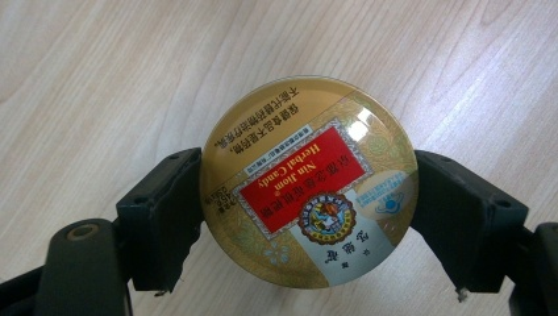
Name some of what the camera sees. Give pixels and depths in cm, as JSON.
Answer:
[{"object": "candy tin", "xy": [309, 181], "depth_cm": 8.6}]

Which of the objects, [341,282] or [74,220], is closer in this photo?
[341,282]

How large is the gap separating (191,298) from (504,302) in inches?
6.96

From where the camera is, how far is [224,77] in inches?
6.67

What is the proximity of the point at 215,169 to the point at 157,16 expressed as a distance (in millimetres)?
135

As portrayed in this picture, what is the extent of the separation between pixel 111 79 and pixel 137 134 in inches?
1.53

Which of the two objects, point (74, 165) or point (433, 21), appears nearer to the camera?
point (433, 21)

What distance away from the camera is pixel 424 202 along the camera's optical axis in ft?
0.295

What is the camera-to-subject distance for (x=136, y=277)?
0.070 meters

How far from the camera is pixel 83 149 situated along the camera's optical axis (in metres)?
0.180

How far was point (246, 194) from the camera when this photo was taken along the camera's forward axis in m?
0.089

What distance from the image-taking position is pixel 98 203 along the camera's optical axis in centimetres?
17.9

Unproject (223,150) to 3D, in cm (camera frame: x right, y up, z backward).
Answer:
(-1.7, 0.2, -8.8)

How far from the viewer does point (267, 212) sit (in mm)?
89

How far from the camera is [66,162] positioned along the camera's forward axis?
181 millimetres

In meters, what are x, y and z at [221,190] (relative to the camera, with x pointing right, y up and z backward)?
(-0.018, -0.010, -0.090)

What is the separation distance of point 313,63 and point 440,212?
0.365 ft
